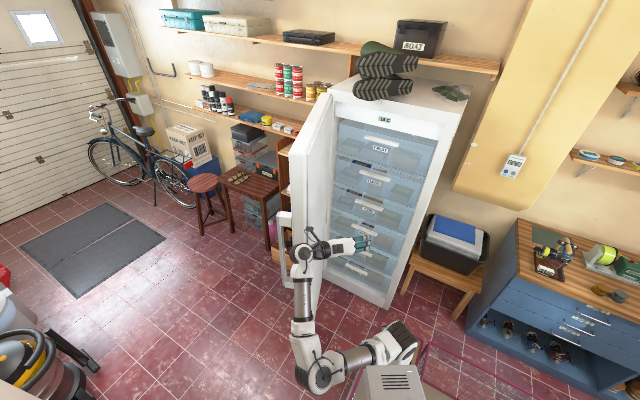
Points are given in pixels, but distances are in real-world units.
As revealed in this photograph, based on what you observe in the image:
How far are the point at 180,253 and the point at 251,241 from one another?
0.720m

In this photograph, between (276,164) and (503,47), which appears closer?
(503,47)

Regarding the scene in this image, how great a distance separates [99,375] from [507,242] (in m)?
3.106

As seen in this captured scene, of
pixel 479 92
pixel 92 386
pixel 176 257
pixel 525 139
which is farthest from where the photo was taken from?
pixel 176 257

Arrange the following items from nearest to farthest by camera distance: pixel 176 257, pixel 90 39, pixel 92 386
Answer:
1. pixel 92 386
2. pixel 176 257
3. pixel 90 39

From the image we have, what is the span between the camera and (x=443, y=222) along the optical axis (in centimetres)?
210.5

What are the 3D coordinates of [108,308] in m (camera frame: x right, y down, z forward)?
(-1.802, 0.925, 2.225)

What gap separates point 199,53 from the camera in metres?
2.679

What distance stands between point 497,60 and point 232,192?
3.095m

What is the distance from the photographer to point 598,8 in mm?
1063

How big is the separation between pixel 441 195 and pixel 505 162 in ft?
2.245

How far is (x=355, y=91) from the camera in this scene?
1250mm

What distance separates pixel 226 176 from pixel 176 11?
4.570ft

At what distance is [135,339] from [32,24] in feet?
10.815

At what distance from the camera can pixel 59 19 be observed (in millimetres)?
2799

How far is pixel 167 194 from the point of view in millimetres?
3473

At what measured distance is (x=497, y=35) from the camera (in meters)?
1.485

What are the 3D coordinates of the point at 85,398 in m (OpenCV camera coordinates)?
(-1.467, 1.242, 1.633)

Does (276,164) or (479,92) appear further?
(276,164)

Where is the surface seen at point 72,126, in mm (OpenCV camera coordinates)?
(-3022, -898, 3188)

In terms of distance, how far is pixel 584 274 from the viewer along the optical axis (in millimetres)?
1559

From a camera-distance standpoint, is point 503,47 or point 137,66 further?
point 137,66

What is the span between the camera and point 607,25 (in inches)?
42.30
